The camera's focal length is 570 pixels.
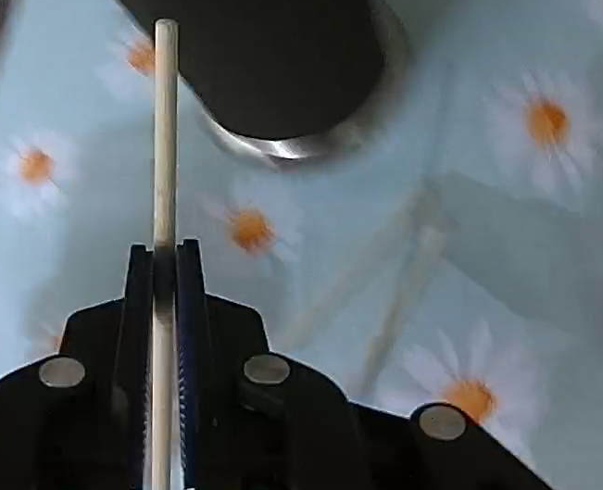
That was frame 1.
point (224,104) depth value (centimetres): 24.3
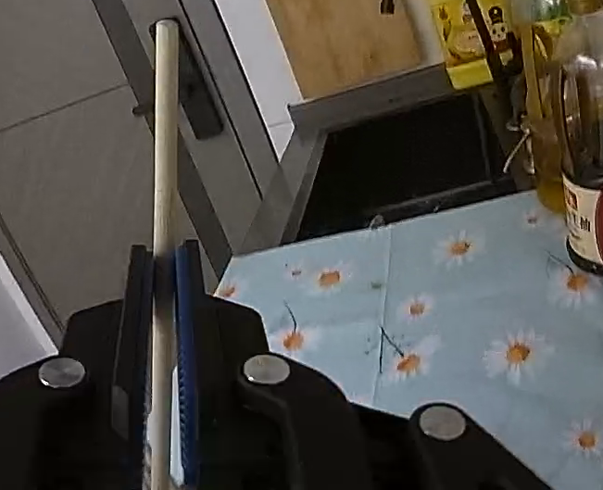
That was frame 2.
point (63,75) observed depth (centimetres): 122.3
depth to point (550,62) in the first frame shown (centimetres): 25.7
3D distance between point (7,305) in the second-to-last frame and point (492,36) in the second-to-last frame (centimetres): 30.3
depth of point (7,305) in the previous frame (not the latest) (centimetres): 29.4
